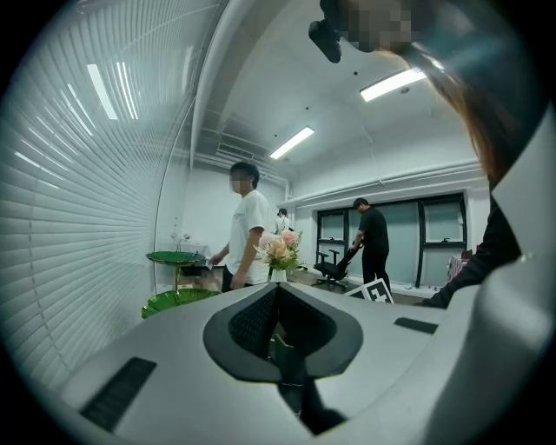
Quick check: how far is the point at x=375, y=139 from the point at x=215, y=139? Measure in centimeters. They're about 375.9 centimeters apart.
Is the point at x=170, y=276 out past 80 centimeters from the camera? Yes.
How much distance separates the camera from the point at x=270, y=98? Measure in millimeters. Estimated at 1853 millimeters.
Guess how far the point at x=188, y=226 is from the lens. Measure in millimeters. Looks like 2820 millimeters.
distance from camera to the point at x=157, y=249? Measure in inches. That's 33.3 inches.
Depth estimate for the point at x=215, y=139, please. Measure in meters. That's 2.789 meters.
